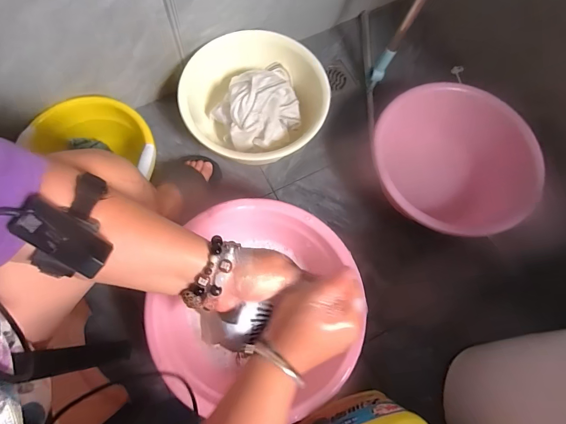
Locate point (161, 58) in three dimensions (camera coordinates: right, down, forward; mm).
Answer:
(-273, -345, 763)

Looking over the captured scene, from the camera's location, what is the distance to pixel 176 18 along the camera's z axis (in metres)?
0.70

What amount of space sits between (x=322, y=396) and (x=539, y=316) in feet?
1.60

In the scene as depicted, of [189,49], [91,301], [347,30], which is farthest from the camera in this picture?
[347,30]

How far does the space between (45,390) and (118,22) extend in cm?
62.4

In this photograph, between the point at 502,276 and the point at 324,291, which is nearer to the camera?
the point at 324,291

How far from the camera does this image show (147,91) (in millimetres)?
820

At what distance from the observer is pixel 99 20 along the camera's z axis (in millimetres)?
623

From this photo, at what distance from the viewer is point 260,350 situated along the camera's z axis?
335mm

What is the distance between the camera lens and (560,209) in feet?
2.67

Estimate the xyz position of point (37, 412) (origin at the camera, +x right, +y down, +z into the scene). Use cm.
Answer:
(-25.0, 20.3, 33.8)

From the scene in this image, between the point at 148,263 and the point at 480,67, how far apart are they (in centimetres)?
93.5

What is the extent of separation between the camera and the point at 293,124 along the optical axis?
0.83m

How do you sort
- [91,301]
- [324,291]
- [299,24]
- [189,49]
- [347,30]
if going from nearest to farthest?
[324,291]
[91,301]
[189,49]
[299,24]
[347,30]

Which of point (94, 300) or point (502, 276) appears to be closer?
point (94, 300)

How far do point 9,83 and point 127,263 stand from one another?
0.57 m

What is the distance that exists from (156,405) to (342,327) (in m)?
0.31

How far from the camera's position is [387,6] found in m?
1.04

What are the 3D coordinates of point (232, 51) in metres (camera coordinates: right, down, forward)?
(-0.124, -0.386, 0.831)

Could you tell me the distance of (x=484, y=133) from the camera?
0.80 meters

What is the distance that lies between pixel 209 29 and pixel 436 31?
0.56m

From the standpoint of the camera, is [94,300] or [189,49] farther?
[189,49]

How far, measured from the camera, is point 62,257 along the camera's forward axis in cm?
25.7
